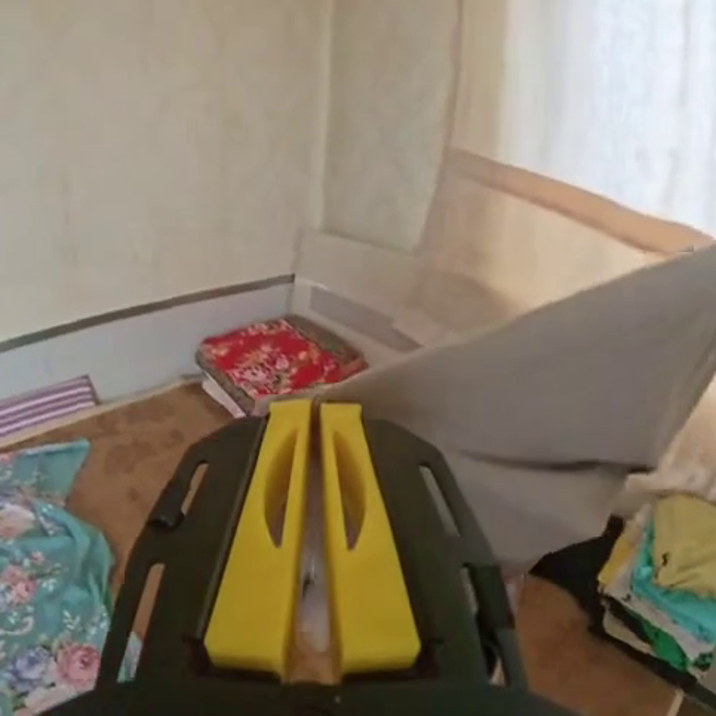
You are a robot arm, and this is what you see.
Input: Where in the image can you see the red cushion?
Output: (277,358)
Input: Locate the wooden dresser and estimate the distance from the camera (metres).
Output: not found
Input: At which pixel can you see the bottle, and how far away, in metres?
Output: no bottle in this image
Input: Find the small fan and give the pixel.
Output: no small fan in view
